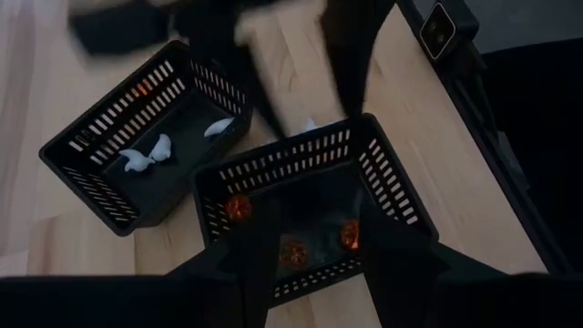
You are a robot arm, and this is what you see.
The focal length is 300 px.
- Give me the range from the camera to the black tray at 392,182. Tell me briefly.
- Its depth is about 23.2 cm.
- How far back from the lens is point 425,150? Tell me briefly.
- The depth is 28.6 cm.
- Okay, how far behind point 272,118 does point 218,161 sit? Tell me briefly.
- Around 7.1 cm deeper.
- Report the depth value at point 115,104. Tell me briefly.
- Roughly 26.1 cm.
- Need depth of point 110,128 from the camera. Tell me briefly.
- Depth: 26.9 cm.
- Camera-to-point 367,216 range? Tell me briefly.
- Depth: 9.3 cm.
- I want to know how far point 261,131 is from the camera. Tell me briefly.
- 29.8 cm, roughly.
- If you stretched a string from point 261,131 straight to the black tray at 392,182, how long would it be? Tell me briefly.
- Looks like 13.6 cm.
